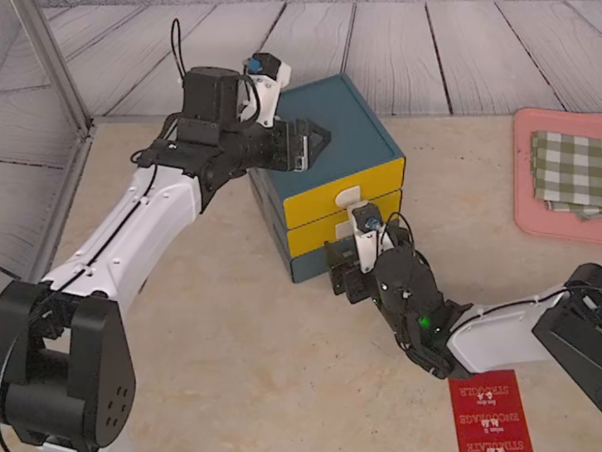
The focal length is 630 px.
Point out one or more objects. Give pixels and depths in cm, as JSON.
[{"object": "green checked cloth", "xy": [579, 175], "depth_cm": 112.5}]
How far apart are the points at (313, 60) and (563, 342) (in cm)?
77.2
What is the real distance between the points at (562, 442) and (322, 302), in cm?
39.0
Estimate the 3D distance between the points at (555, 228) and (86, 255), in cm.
79.0
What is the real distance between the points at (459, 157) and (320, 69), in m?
0.312
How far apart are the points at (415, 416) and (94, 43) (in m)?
0.841
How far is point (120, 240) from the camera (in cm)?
53.9
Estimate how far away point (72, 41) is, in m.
1.138
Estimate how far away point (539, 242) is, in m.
1.060
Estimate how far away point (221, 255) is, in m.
1.053
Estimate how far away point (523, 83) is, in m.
1.215
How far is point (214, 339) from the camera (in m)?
0.941
